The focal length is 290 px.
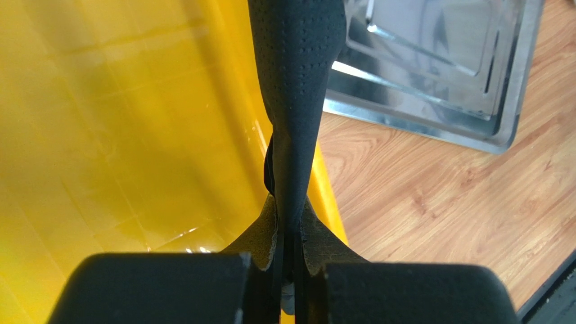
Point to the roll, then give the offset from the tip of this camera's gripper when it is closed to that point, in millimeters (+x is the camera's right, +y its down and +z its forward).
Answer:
(297, 81), offset (2, -37, -85)

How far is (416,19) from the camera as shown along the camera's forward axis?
297 millimetres

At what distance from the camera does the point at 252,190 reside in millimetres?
241

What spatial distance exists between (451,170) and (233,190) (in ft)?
0.879

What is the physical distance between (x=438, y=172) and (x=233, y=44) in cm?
26.7

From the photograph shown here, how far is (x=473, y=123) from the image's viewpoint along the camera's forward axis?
14.02 inches

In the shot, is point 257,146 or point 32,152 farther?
point 257,146

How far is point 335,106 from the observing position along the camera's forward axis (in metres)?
0.262

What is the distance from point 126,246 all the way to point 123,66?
0.124 m

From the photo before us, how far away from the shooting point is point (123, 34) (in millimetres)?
188

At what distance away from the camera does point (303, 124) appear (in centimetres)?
7.2

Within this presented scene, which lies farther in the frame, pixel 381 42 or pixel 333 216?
pixel 381 42

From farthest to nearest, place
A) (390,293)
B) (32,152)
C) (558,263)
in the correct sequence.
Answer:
(558,263), (32,152), (390,293)

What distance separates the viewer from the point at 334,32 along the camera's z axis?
0.197 ft

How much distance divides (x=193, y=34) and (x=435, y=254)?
0.354 m

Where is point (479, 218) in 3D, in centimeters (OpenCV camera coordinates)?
(25.3, 7.2, 39.0)

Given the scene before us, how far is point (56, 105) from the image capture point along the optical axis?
0.586 ft

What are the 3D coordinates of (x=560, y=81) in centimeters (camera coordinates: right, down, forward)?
(40.8, -12.6, 43.9)
